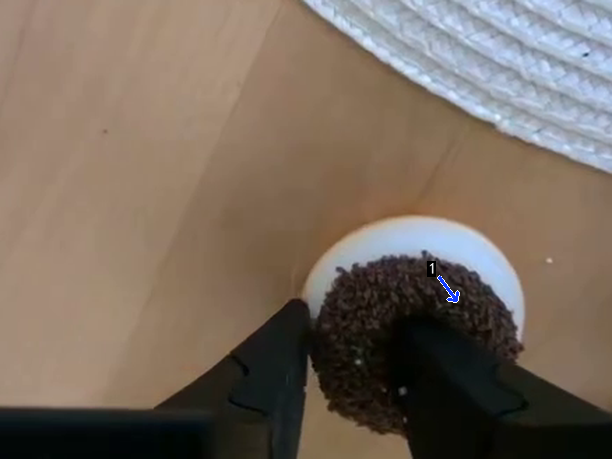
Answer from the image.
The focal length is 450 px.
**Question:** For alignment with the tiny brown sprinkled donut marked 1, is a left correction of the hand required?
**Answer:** No

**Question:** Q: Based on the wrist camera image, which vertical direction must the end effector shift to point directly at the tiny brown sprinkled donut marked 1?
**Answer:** Nudge it up.

